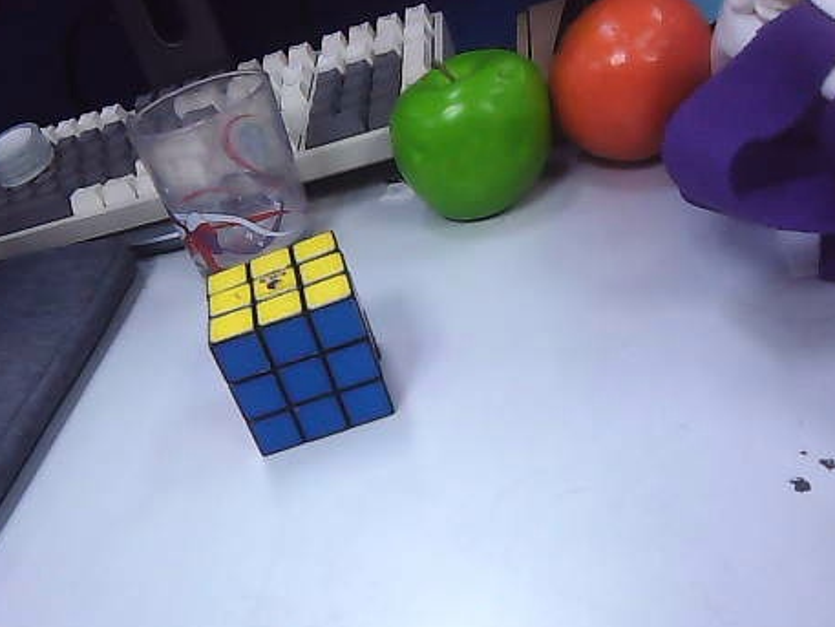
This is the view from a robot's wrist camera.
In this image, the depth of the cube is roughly 30.7 centimeters.
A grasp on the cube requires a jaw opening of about 5.8 centimeters.
